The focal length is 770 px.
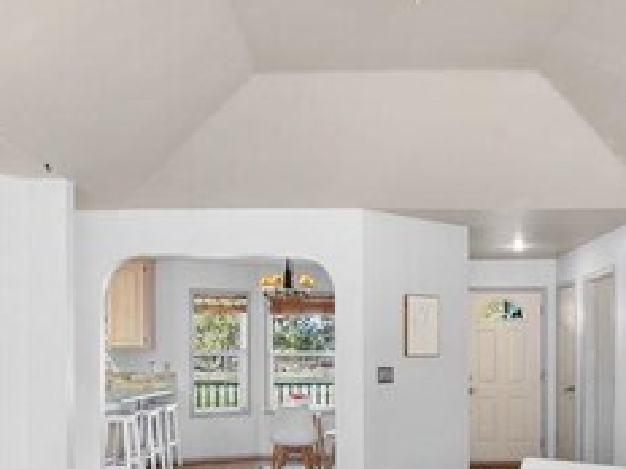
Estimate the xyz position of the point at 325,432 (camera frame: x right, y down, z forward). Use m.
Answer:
(0.12, 1.95, 7.32)

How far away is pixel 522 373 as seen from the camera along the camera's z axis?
26.2ft

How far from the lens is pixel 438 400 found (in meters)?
5.94

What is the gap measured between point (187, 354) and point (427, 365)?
3.43 m

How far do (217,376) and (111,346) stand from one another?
4.22ft

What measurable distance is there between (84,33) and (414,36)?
1699 mm

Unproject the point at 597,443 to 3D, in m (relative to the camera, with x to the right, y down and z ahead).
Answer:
(2.57, 1.89, 6.67)

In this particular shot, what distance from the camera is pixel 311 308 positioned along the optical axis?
8872 millimetres

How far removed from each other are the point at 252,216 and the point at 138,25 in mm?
2092

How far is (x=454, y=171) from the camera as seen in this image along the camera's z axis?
5.27 metres

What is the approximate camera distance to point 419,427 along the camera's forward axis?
19.0ft

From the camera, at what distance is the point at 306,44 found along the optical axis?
4.44 m

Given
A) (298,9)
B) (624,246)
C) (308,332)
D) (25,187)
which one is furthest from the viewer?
(308,332)

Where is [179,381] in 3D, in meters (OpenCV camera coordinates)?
(-1.46, 1.64, 8.37)

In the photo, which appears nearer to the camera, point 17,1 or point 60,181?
point 17,1

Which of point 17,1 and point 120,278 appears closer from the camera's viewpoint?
point 17,1

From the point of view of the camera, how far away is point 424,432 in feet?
19.1

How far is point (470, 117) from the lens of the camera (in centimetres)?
495

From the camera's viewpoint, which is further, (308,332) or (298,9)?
(308,332)

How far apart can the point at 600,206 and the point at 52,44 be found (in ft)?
12.0

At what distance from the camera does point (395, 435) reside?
5.59 m

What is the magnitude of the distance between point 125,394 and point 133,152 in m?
3.67

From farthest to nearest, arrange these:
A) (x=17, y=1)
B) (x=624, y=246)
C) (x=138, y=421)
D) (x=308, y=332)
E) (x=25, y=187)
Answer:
(x=308, y=332), (x=138, y=421), (x=624, y=246), (x=25, y=187), (x=17, y=1)
